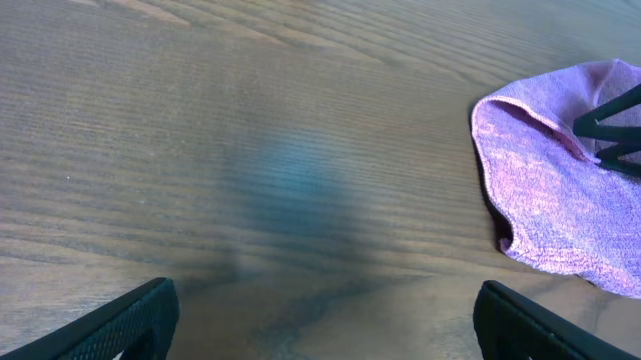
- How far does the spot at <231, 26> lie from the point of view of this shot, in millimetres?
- About 255 mm from the camera.
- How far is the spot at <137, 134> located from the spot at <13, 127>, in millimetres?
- I get 61 mm.
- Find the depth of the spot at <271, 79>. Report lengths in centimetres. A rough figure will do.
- Around 24 cm.
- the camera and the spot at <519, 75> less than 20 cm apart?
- no
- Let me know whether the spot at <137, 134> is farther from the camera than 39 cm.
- no
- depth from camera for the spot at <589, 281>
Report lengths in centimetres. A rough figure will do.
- Approximately 24 cm.
